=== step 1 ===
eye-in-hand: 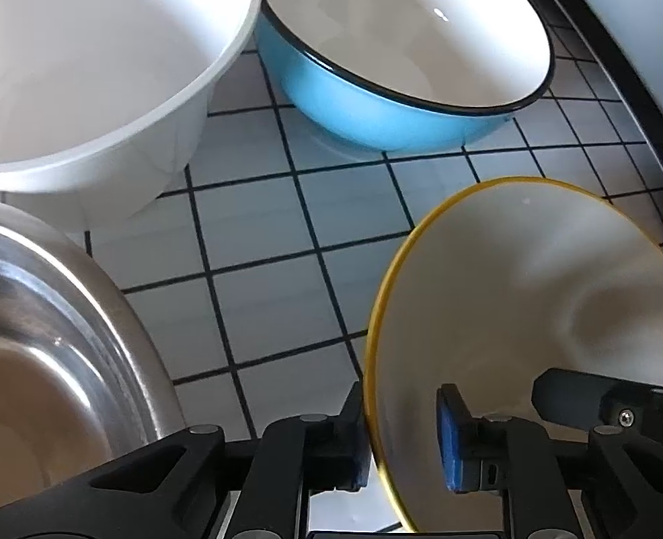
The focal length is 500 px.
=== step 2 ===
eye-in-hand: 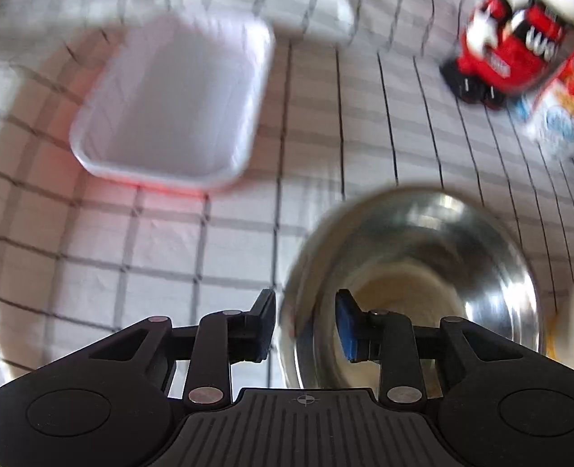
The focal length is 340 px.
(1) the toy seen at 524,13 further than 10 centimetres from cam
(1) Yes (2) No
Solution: (1)
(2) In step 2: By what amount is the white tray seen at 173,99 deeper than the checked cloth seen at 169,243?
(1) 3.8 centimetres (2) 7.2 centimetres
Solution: (1)
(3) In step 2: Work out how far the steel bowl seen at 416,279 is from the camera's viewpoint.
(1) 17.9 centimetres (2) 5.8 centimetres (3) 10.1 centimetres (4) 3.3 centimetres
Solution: (1)
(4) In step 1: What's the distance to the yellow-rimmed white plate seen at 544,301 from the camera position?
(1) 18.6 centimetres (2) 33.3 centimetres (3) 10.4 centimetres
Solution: (1)
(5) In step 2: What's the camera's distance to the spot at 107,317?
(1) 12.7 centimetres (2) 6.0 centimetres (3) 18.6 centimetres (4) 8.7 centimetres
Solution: (3)
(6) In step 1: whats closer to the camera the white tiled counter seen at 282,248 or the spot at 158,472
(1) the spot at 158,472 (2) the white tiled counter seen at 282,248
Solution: (1)
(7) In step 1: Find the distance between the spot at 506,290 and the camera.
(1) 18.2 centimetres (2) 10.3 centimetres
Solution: (1)
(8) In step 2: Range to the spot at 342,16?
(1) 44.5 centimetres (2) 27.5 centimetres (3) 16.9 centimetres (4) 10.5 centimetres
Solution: (2)
